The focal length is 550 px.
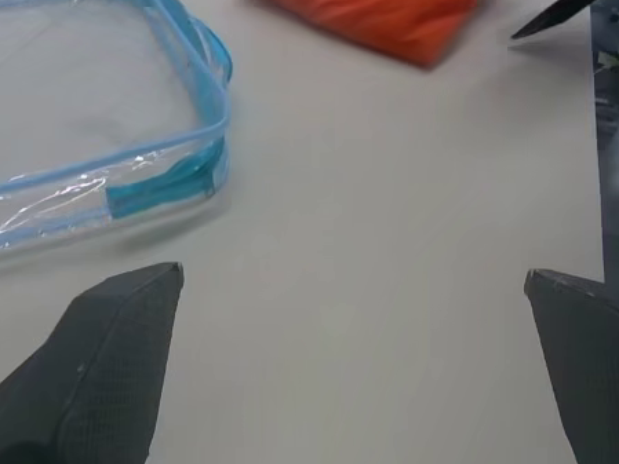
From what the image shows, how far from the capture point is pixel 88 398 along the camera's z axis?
62mm

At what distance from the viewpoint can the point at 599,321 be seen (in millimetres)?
76

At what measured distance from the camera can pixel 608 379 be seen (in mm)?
73

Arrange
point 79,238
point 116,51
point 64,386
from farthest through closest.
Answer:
point 116,51 > point 79,238 > point 64,386

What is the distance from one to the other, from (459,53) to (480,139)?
9.8 centimetres

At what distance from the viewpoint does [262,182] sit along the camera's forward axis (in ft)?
0.994

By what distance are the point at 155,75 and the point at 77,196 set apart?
12.2 centimetres

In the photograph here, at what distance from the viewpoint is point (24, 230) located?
0.875ft

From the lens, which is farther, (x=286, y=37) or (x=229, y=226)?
(x=286, y=37)

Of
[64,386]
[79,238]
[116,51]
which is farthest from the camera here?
[116,51]

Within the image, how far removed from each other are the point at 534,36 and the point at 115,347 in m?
0.447

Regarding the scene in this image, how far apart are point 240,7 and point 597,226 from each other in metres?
0.306

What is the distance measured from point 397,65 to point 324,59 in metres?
0.053

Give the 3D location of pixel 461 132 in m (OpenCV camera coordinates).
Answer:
(0.097, -0.063, 0.349)

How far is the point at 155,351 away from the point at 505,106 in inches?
13.41

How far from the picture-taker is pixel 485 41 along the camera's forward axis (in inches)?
16.55

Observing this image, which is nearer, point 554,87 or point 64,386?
point 64,386

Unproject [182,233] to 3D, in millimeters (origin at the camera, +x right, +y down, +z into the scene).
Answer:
(-64, 1, 275)

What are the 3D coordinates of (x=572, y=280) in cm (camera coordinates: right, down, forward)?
(4.4, 0.8, 9.0)

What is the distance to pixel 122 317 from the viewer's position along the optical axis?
0.238 ft

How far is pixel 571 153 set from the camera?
0.342m

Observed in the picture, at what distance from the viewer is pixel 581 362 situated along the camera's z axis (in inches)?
3.17

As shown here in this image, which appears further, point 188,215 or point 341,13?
point 341,13
